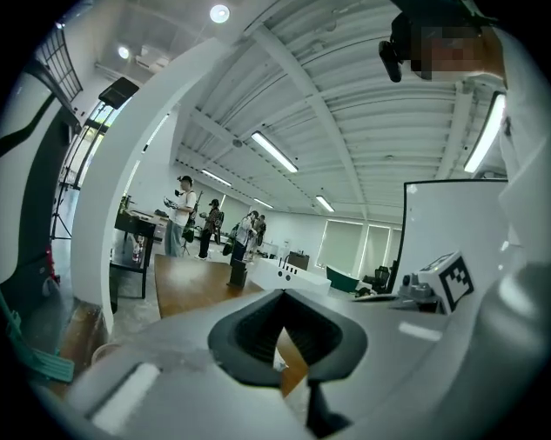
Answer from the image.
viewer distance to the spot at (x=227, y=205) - 466 centimeters
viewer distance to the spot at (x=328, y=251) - 420 centimeters
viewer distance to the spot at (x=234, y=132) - 239 centimeters
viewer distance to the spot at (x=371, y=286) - 321 centimeters
